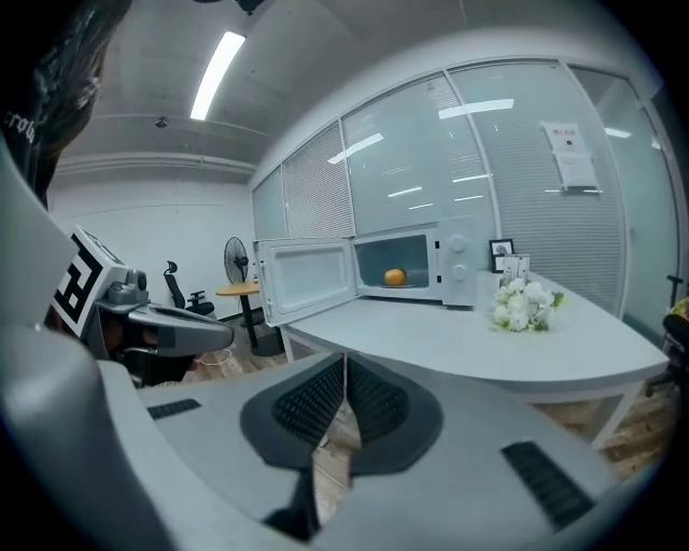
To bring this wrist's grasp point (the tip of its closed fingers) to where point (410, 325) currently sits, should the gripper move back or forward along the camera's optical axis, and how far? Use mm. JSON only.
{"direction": "forward", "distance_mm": 263}

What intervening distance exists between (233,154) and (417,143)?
3.19 m

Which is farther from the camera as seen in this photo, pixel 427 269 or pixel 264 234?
pixel 264 234

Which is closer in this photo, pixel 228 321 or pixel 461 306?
pixel 461 306

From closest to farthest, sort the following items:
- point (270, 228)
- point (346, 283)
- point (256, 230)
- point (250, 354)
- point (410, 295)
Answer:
1. point (410, 295)
2. point (346, 283)
3. point (250, 354)
4. point (270, 228)
5. point (256, 230)

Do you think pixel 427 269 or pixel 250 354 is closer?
pixel 427 269

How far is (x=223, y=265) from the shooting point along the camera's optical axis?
7.801 feet

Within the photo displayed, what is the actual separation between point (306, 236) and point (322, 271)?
140.5 cm

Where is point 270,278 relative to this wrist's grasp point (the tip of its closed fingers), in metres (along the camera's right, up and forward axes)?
(-0.196, 0.042, 0.316)

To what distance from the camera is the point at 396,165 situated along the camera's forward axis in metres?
1.08

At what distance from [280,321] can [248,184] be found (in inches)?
133.79

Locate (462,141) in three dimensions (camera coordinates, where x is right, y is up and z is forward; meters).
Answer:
(0.791, 0.895, 0.768)

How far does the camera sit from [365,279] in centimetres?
67.9

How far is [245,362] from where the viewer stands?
1.35 m

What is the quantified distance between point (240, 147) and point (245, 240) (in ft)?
6.08

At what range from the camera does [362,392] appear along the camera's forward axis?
0.267 feet

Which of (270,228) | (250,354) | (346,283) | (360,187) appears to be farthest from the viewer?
(270,228)

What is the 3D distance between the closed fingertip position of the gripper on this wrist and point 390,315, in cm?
37.5

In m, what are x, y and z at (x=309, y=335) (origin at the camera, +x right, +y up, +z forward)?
(-0.091, -0.157, 0.397)

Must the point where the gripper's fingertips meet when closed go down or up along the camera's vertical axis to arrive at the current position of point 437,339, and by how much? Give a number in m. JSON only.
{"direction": "down", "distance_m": 0.079}

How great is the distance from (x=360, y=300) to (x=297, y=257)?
0.30 m

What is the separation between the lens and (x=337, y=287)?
603 mm

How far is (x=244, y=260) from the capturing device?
229.0 centimetres

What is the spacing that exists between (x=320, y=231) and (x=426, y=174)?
3.715 feet

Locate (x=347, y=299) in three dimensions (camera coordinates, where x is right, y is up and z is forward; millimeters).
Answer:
(8, -100, 622)

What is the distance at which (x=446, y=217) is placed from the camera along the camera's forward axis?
0.96 m

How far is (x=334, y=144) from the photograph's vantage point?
4.562ft
